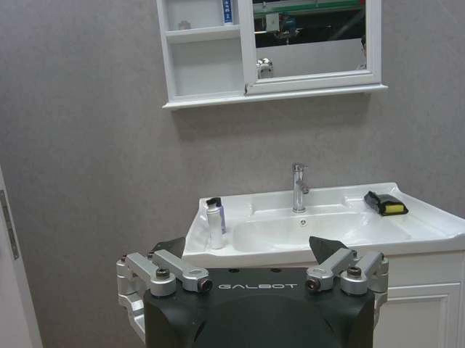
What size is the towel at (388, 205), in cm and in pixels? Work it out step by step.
Actual size ≈ 14.5 cm
Opposite edges: (365, 201), (407, 209)
Apparent size = √((407 - 365)² + (209 - 201)²) = 43 px
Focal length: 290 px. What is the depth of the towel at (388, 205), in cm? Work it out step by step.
Distance from the camera = focal length × actual size / apparent size = 290 × 14.5 / 43 = 97.8 cm
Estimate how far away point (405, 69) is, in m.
1.084
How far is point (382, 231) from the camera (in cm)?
95.0
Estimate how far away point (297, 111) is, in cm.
111.8
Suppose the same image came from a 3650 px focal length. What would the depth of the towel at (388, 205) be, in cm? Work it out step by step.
Distance from the camera = focal length × actual size / apparent size = 3650 × 14.5 / 43 = 1230.8 cm
